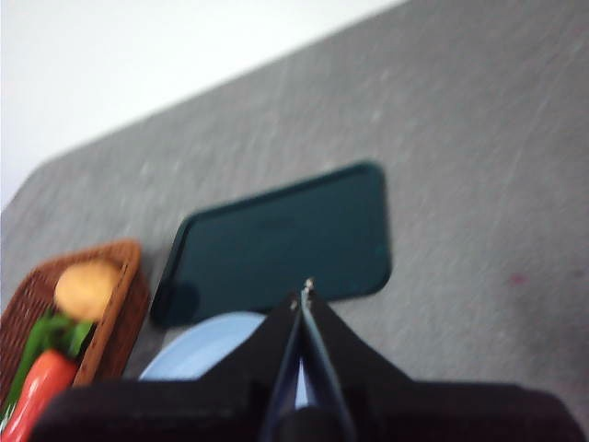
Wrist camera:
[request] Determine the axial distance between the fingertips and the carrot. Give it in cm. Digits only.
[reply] 19.9
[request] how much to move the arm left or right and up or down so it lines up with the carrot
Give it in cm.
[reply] left 24.9, down 22.2
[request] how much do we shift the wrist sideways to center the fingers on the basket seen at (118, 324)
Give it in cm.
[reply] left 18.0
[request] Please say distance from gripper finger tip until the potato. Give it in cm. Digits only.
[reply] 37.8
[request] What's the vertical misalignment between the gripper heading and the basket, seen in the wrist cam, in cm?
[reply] down 17.2
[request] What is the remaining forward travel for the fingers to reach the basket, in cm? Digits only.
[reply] 24.0
